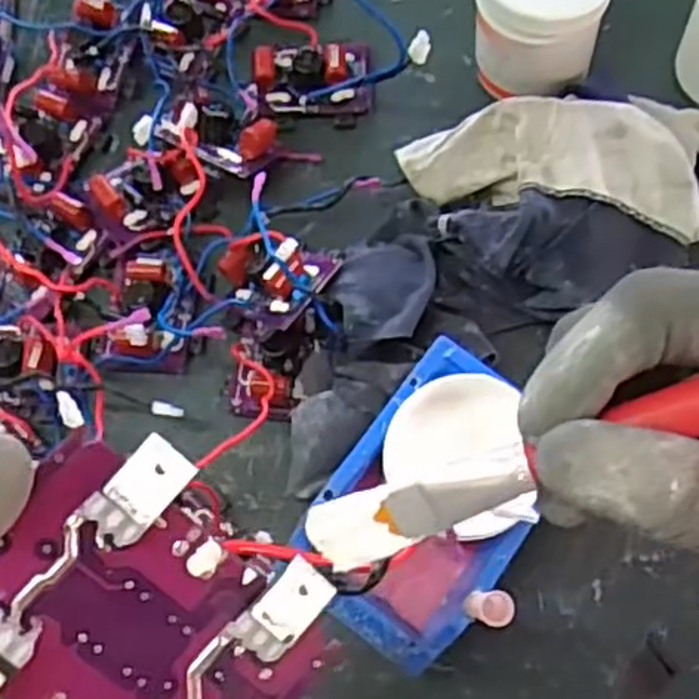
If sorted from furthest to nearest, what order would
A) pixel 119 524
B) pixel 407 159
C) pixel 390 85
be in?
pixel 390 85 > pixel 407 159 > pixel 119 524

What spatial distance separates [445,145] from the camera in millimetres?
648

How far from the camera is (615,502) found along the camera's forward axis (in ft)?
0.66

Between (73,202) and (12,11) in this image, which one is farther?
(12,11)

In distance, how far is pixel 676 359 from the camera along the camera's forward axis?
21.0 cm

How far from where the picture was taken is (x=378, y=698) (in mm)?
566

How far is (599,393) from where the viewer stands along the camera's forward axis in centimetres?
21.2

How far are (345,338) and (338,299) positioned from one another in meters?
0.03

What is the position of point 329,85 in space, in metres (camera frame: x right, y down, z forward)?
(-0.015, -0.207, 0.700)

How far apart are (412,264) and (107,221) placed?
0.24 metres

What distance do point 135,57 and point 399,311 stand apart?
0.33 meters

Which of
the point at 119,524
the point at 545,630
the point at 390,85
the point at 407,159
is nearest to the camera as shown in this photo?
the point at 119,524

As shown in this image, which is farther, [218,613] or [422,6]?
[422,6]

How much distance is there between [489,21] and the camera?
63.4 centimetres

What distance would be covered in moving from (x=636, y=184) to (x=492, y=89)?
17.1 centimetres

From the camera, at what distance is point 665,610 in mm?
564

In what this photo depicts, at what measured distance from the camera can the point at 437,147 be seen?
2.125 ft

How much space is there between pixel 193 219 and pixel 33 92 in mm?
173

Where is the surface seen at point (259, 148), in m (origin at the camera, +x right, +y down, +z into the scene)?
(-0.066, -0.149, 0.664)

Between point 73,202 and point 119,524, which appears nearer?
point 119,524

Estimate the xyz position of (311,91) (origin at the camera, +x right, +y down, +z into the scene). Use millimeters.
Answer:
(-29, -202, 699)

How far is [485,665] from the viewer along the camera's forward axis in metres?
0.57

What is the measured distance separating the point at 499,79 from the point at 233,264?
0.808 ft
